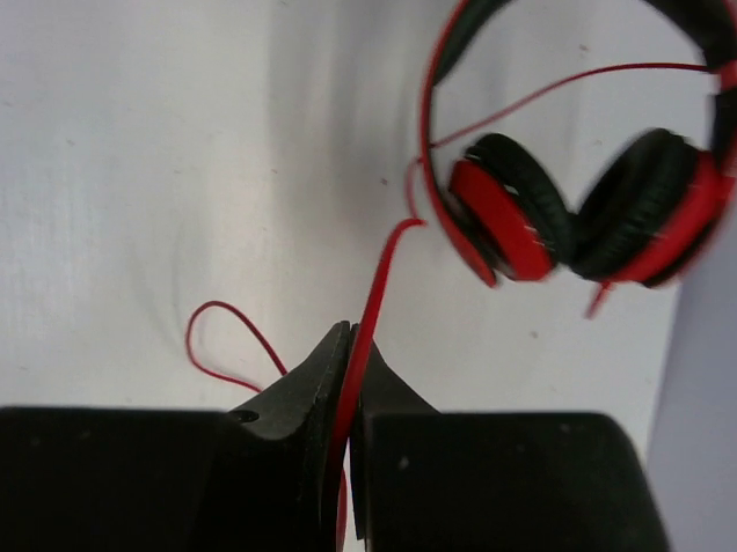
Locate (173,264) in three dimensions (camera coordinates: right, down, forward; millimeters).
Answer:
(-144, -8, 334)

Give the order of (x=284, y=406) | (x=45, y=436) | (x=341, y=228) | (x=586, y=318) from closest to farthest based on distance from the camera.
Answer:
(x=45, y=436) < (x=284, y=406) < (x=341, y=228) < (x=586, y=318)

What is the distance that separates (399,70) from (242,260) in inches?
8.12

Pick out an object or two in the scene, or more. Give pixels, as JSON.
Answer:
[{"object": "thin red cord", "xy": [378, 276]}]

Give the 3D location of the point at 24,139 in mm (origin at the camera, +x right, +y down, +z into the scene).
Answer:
(-217, -86, 284)

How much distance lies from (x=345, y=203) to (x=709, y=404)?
0.465 meters

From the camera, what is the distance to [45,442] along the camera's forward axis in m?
0.033

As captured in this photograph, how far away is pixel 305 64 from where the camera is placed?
350 mm

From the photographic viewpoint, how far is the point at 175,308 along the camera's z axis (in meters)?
0.340

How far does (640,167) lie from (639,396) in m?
0.499

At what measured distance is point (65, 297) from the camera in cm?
30.8

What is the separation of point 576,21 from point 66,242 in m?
0.497

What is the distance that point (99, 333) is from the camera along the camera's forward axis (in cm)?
32.0

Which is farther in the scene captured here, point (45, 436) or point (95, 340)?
point (95, 340)

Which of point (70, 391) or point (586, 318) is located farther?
point (586, 318)

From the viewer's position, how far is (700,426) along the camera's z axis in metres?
0.508

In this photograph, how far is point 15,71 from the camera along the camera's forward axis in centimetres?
27.7

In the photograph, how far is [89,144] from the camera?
299mm
